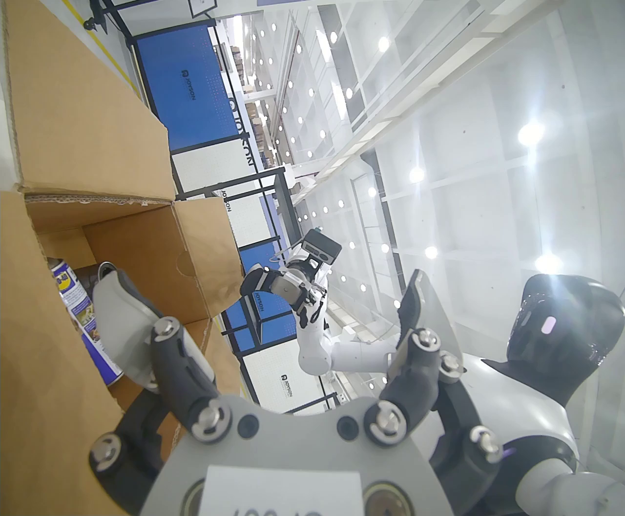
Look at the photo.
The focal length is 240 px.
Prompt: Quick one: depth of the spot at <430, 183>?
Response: About 15.9 ft.

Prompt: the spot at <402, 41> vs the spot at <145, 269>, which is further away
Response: The spot at <402, 41>.

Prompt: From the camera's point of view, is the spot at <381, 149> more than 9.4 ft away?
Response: Yes.

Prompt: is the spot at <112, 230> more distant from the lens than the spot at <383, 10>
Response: No.

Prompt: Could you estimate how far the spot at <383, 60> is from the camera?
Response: About 14.9 ft.

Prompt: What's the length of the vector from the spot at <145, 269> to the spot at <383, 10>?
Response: About 20.4 ft.

